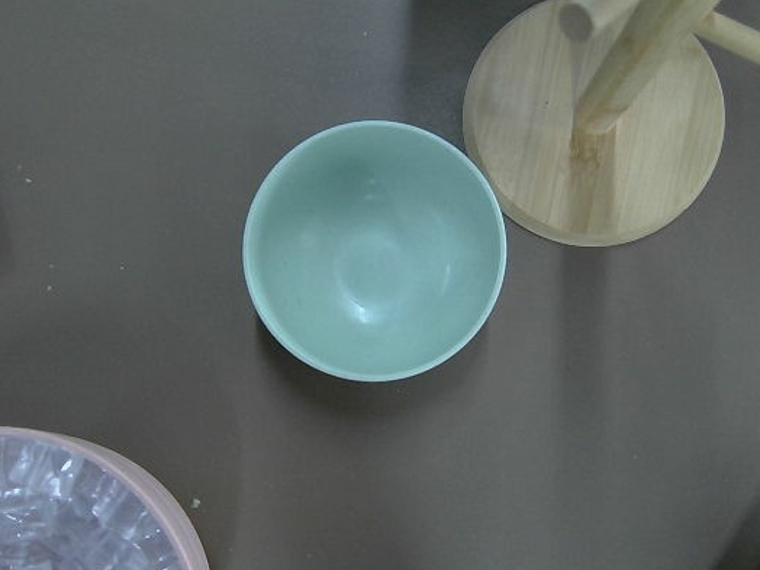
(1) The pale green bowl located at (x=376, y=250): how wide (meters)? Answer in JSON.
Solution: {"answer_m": 0.135}
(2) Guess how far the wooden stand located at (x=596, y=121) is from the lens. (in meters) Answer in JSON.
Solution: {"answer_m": 0.368}
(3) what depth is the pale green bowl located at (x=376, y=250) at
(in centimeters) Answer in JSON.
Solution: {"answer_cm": 39.1}
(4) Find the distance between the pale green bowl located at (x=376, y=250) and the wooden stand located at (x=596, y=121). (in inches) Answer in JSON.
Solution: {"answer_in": 5.6}
